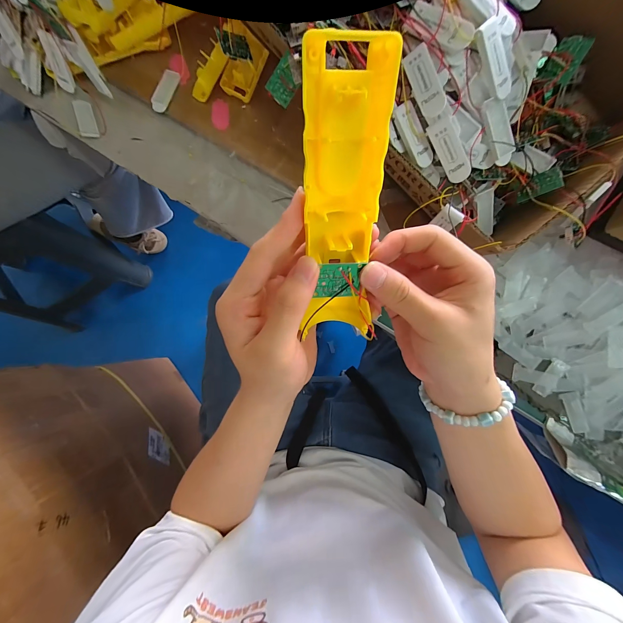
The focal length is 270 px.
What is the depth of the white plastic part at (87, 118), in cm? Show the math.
Edges: (80, 99), (91, 138)
Physical size ~ 5.5 cm
Apparent size = sqrt((91 - 80)**2 + (138 - 99)**2) = 41 px
Depth = focal length * physical size / apparent size = 270 * 5.5 / 41 = 36.2 cm
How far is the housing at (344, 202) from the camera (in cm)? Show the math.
Edges: (352, 30), (344, 322)
Physical size ~ 17.4 cm
Apparent size = sqrt((352 - 344)**2 + (322 - 30)**2) = 292 px
Depth = focal length * physical size / apparent size = 270 * 17.4 / 292 = 16.1 cm
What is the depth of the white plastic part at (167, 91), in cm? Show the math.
Edges: (174, 71), (155, 111)
Physical size ~ 6.1 cm
Apparent size = sqrt((174 - 155)**2 + (111 - 71)**2) = 44 px
Depth = focal length * physical size / apparent size = 270 * 6.1 / 44 = 37.4 cm
